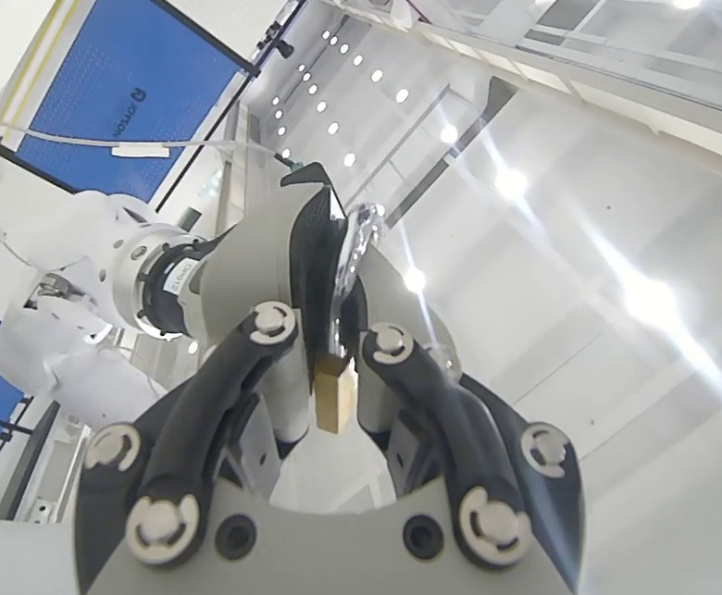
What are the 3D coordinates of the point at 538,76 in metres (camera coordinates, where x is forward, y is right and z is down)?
(4.397, 1.868, -2.297)

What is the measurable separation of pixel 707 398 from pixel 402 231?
354.0 cm

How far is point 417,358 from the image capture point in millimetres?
93

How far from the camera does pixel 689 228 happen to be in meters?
3.989

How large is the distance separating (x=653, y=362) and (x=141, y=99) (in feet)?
15.679

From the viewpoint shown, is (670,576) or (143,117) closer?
(143,117)

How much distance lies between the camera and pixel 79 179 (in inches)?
121.23

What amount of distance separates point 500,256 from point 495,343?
96.9 cm

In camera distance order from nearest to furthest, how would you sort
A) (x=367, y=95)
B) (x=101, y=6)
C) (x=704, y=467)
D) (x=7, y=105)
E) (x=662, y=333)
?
1. (x=101, y=6)
2. (x=7, y=105)
3. (x=704, y=467)
4. (x=662, y=333)
5. (x=367, y=95)

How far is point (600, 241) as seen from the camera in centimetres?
444.4

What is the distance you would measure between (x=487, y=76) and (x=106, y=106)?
4296 mm

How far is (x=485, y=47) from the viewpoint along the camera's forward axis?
4599 mm

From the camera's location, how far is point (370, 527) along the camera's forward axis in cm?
6.7

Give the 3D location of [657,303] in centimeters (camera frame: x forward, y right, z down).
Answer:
(414.6, 271.8, 5.3)

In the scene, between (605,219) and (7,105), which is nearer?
(7,105)

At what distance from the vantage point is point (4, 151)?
287.5cm

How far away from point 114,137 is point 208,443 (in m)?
3.533

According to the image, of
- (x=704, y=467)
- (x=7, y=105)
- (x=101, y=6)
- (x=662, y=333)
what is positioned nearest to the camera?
(x=101, y=6)

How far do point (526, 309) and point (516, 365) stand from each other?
0.608m

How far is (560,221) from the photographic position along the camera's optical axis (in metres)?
4.695

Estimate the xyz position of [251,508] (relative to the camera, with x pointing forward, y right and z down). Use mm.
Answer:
(68, -16, 31)

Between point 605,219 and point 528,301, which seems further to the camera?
point 528,301

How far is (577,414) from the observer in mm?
4520
